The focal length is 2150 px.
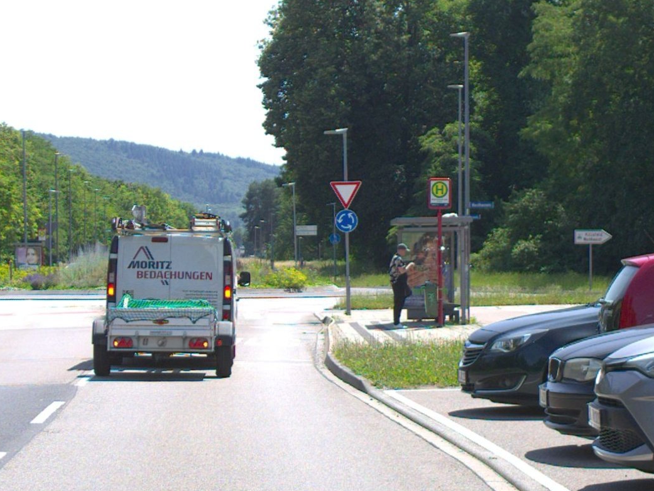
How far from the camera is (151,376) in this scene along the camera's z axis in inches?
1148

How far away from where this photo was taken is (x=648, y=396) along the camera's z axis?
12.9 m

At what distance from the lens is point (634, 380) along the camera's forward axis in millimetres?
13038

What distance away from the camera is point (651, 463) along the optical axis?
12.7 meters

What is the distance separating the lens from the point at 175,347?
1058 inches

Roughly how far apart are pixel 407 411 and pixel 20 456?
19.4 feet

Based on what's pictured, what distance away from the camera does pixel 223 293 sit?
3037cm

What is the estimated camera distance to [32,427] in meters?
19.9

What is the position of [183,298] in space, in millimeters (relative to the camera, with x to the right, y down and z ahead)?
(-2024, 734, 30289)

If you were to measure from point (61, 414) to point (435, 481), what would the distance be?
7.41 m

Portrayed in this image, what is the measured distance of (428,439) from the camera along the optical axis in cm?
1836

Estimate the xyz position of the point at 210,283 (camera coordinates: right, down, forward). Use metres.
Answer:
(-1.65, 0.53, 30.35)

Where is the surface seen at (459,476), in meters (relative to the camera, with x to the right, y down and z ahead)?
(0.93, 1.62, 15.22)

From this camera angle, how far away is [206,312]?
26788 mm

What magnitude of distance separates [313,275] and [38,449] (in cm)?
6203
